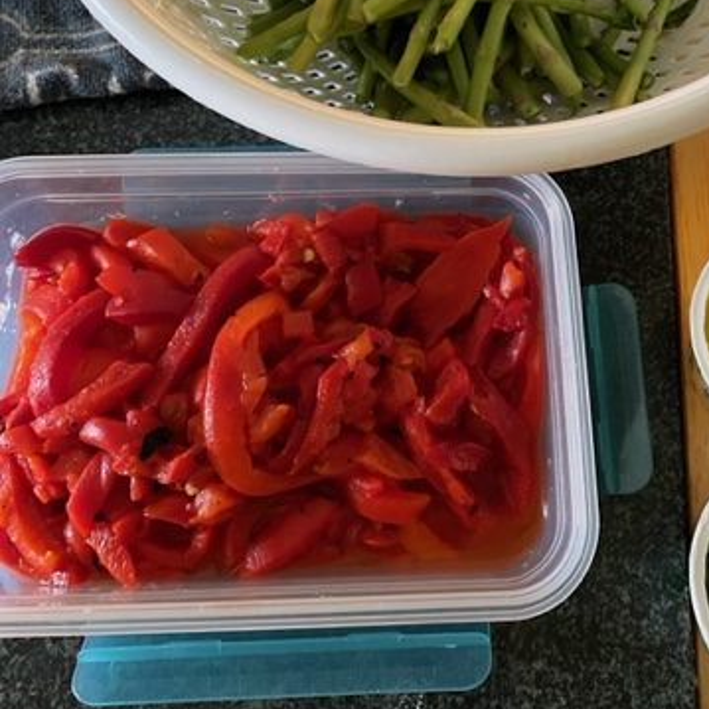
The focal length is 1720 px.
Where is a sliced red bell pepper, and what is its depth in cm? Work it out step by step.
Pixel: (232, 403)
Edge pixels: (224, 265), (239, 490)
Apparent size = √((239 - 224)² + (490 - 265)²) = 225 px
Actual size ≈ 6.7 cm
Distance from the camera = focal length × actual size / apparent size = 1720 × 6.7 / 225 = 51.2 cm
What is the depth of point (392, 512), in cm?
51.6
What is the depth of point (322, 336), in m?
0.534
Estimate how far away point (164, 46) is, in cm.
43.9
